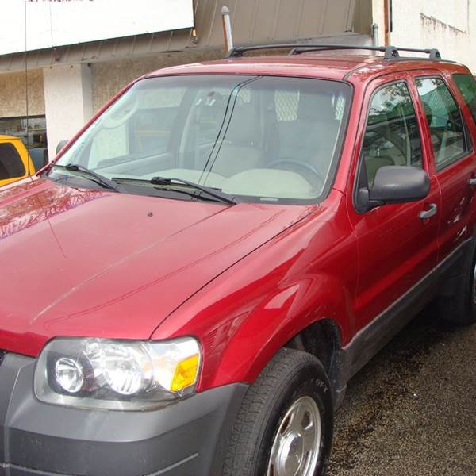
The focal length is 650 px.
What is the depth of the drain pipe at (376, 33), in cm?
788.3
